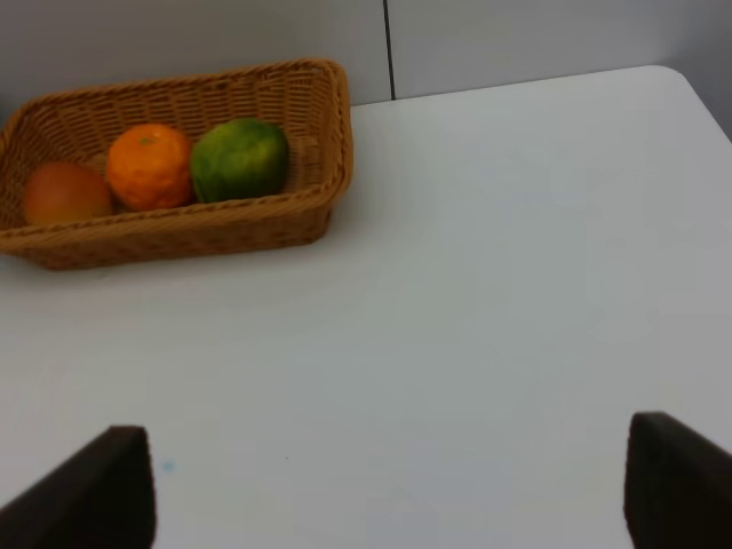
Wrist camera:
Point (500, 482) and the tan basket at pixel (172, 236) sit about 28.7 cm from each other.
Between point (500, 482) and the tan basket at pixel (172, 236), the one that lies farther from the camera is the tan basket at pixel (172, 236).
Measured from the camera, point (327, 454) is 42.2 cm away.
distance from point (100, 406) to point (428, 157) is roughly 33.7 cm
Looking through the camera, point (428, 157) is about 61.2 cm away.
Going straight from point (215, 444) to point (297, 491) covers 6.5 cm.
